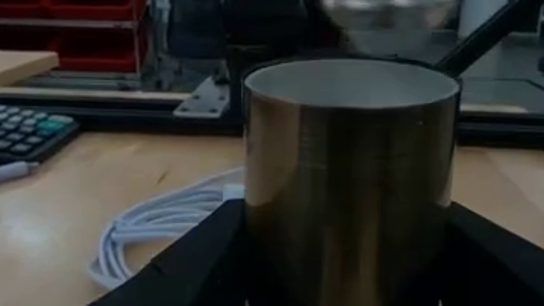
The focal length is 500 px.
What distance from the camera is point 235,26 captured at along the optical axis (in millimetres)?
482

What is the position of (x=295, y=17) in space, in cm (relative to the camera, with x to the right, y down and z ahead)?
(2.3, -13.0, 47.3)

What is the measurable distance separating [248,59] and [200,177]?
146 mm

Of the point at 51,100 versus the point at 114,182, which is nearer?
the point at 114,182

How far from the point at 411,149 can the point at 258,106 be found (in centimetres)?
2.6

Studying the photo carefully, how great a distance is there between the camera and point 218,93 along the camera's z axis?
60.3cm

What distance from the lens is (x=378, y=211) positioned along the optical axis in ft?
0.260

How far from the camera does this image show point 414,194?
8.0cm

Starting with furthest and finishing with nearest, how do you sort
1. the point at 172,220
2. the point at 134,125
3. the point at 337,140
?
the point at 134,125
the point at 172,220
the point at 337,140

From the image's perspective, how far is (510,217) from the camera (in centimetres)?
35.8

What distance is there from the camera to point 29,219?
13.82 inches

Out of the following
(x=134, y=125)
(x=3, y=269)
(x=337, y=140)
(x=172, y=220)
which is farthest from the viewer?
(x=134, y=125)

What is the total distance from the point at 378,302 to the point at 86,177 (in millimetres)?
377

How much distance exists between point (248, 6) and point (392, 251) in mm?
418

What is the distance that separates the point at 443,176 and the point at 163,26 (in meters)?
3.438

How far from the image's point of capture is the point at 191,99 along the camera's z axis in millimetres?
580

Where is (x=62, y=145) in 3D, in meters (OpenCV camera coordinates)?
(-0.199, -0.008, 0.485)

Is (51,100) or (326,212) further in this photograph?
(51,100)

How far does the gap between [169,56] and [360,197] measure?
344.3 cm

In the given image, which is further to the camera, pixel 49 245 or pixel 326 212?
pixel 49 245

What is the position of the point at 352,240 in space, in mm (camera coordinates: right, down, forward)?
(13, 14, 81)

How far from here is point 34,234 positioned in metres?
0.333

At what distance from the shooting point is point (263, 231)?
8.9 centimetres
